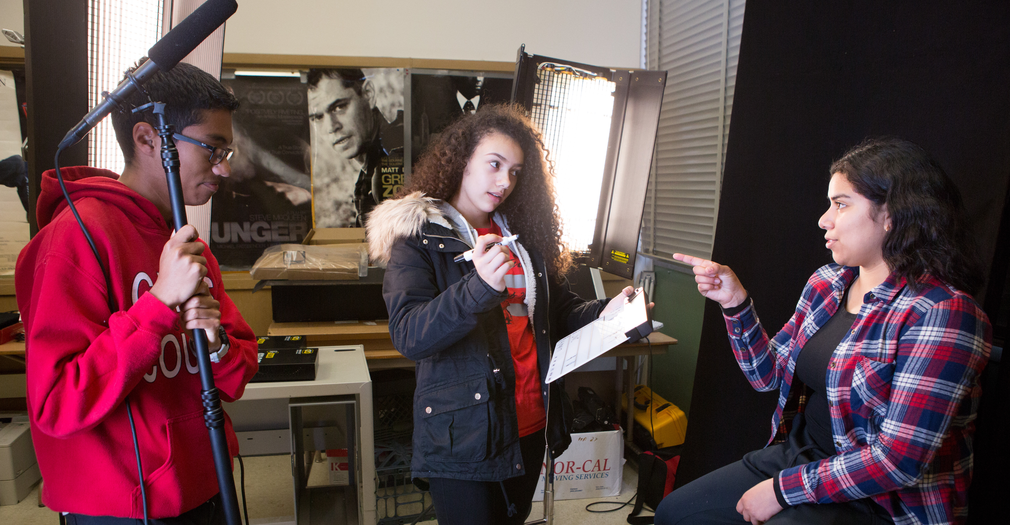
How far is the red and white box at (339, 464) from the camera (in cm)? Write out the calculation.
Endpoints: (336, 449), (339, 484)
Physical span ~ 14.9 cm
Span in the image = sqrt((339 - 336)**2 + (484 - 449)**2) = 35 px
Focal length ~ 560 px
Distance from the camera = focal length * physical span / span in the image = 560 * 14.9 / 35 = 238.4 cm
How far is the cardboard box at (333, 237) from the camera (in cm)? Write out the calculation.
Endpoints: (304, 238), (365, 236)
Physical span ~ 30.7 cm
Span in the image = sqrt((365 - 304)**2 + (238 - 236)**2) = 61 px
Distance from the camera = focal length * physical span / span in the image = 560 * 30.7 / 61 = 281.8 cm
